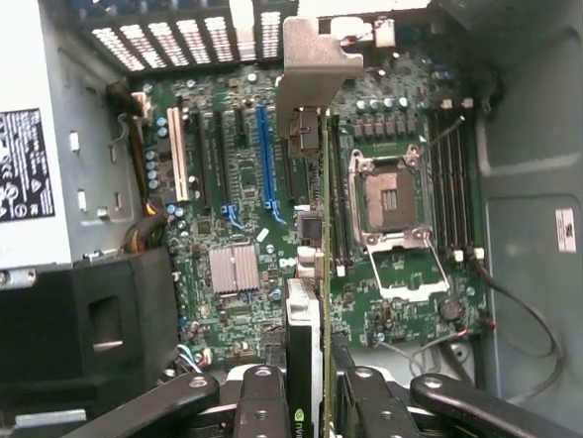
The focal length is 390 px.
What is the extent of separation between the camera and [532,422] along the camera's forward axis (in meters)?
0.082

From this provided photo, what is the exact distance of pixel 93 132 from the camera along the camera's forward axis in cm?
28.2

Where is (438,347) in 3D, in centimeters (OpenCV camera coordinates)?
(15.4, 13.4, 40.6)

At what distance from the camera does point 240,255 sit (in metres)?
0.373

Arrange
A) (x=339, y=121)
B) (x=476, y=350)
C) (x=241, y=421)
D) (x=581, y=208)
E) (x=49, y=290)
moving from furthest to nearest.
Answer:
(x=476, y=350), (x=339, y=121), (x=581, y=208), (x=49, y=290), (x=241, y=421)

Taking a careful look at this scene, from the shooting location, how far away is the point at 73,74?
0.260 meters

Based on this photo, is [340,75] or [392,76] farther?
[392,76]

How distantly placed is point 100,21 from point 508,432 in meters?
0.311

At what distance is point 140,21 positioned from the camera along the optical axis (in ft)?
0.887

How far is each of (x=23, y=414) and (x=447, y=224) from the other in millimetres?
374

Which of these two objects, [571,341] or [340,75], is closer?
[340,75]

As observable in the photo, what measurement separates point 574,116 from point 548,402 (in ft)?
0.750

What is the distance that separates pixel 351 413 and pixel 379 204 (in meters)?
0.304

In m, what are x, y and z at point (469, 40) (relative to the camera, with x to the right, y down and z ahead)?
(0.171, -0.171, 0.377)

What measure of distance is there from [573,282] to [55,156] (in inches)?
14.09

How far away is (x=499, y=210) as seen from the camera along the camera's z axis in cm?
36.4

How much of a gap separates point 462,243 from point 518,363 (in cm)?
11.8

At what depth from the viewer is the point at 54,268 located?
22.6 cm

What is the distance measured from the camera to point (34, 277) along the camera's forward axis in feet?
0.742

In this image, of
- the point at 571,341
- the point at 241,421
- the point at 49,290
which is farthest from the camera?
the point at 571,341

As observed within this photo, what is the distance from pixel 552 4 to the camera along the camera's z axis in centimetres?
27.2

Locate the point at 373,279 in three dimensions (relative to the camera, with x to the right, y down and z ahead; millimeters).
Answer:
(81, 60, 385)

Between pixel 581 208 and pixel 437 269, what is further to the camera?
pixel 437 269
